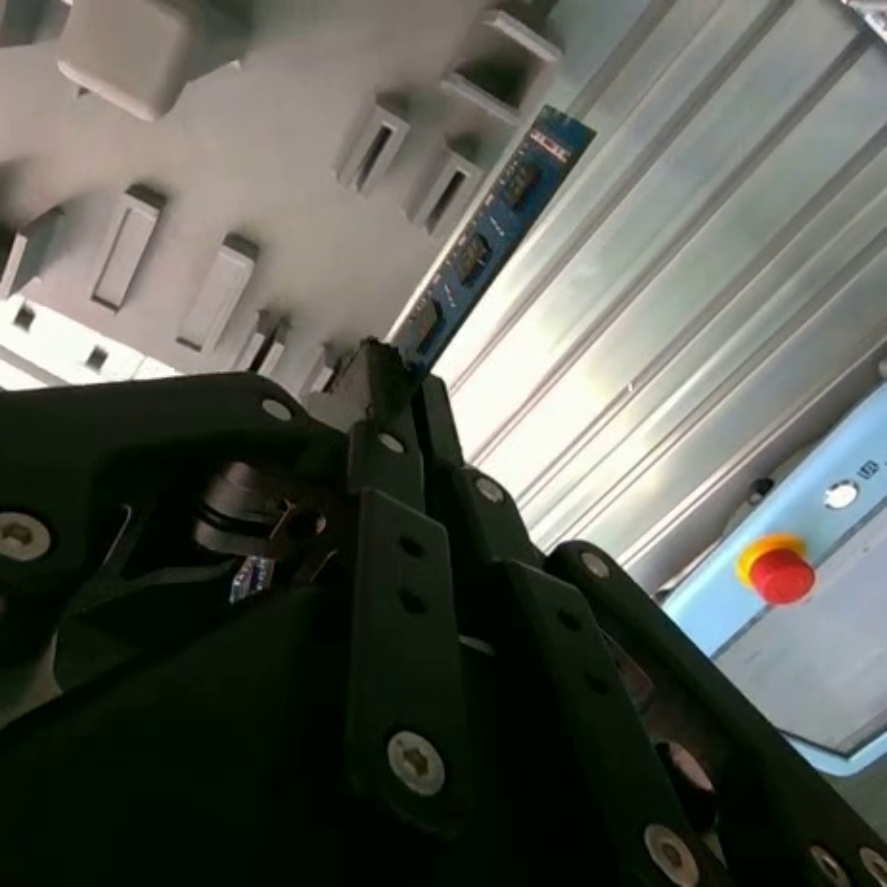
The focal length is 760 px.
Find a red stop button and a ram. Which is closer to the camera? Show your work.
Red stop button: at (776, 569), depth ~ 38.8 cm
Ram: at (497, 204), depth ~ 14.9 cm
Comparison: 14.9 < 38.8
Answer: ram
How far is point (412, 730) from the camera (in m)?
0.071
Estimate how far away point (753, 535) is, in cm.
39.6
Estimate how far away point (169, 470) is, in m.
0.101
